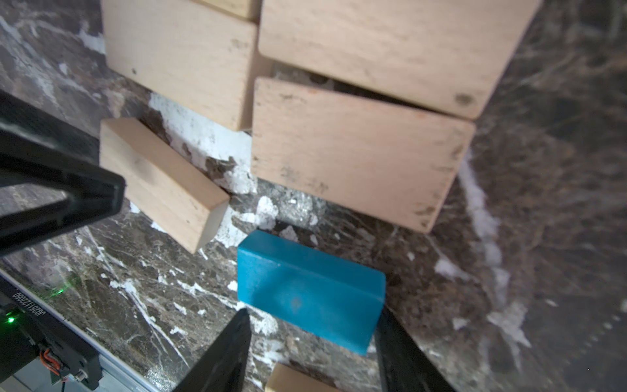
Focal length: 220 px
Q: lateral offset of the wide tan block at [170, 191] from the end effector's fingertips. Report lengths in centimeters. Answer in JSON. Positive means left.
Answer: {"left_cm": 6.1}
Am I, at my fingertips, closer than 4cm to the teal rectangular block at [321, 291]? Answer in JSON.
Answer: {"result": true}
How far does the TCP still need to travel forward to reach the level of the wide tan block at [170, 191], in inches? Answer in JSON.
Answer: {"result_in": 0.9}
